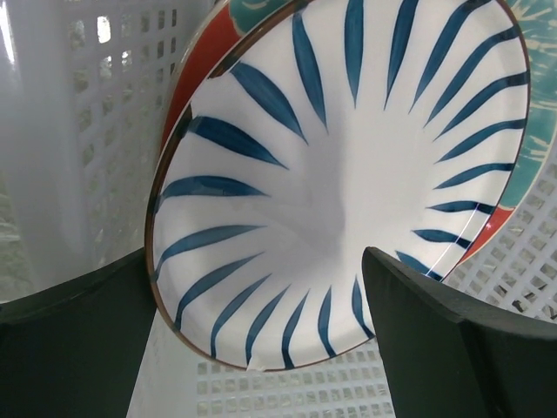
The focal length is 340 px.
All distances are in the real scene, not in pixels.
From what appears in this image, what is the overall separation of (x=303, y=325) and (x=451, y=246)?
4.11 inches

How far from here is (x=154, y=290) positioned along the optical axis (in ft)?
0.417

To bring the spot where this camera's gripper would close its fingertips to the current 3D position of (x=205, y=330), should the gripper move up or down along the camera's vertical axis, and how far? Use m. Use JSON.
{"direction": "down", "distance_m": 0.037}

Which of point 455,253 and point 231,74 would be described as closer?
point 231,74

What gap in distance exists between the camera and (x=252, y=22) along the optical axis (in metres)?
0.105

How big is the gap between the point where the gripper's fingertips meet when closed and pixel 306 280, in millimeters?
50

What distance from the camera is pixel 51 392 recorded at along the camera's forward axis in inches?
3.01

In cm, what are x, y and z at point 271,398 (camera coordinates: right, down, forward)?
(-0.5, 14.2, 25.7)

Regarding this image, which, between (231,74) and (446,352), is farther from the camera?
(231,74)

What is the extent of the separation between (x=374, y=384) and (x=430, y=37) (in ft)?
0.855

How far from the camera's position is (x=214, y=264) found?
0.484 ft

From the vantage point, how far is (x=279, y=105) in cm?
12.5

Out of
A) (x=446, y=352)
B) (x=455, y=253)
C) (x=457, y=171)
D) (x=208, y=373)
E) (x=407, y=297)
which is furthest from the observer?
(x=208, y=373)

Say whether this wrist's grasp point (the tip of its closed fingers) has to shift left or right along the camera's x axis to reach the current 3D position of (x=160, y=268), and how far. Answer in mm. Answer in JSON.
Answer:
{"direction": "left", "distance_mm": 38}

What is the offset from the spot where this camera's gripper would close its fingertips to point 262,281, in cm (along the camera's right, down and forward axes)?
(-0.2, 1.8, 2.3)

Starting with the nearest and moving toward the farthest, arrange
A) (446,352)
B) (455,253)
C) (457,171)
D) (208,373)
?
1. (446,352)
2. (457,171)
3. (455,253)
4. (208,373)

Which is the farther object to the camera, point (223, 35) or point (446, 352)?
point (223, 35)

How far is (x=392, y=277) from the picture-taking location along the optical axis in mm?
109

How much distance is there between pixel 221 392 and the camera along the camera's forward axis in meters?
0.251

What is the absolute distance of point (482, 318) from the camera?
7.1 centimetres

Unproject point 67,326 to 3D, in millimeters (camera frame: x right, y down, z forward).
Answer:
(-50, 28, 80)

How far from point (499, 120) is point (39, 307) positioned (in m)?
0.206

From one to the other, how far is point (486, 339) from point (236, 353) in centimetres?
13.4

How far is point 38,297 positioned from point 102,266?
0.027 m

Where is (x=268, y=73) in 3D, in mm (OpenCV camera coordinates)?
(-3, -47, 116)

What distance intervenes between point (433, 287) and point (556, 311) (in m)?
0.166

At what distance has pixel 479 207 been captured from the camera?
0.662ft
